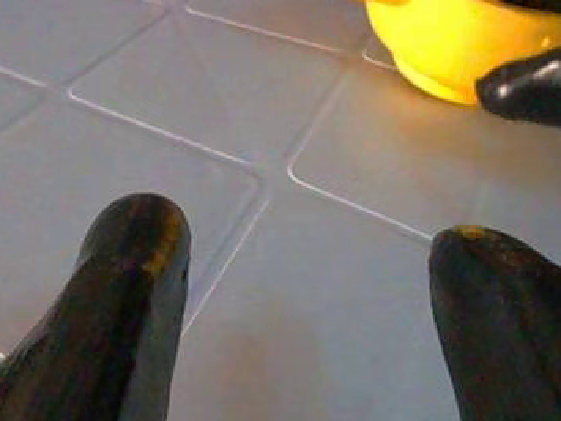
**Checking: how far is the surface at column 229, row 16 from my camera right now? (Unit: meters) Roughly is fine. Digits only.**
0.33

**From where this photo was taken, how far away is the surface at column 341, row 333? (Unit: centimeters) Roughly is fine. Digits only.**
17

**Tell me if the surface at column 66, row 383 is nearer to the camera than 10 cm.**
yes

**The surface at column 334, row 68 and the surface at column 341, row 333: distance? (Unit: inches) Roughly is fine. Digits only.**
6

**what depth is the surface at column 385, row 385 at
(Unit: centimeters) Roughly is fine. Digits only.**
15

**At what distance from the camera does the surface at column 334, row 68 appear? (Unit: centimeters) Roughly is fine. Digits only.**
29

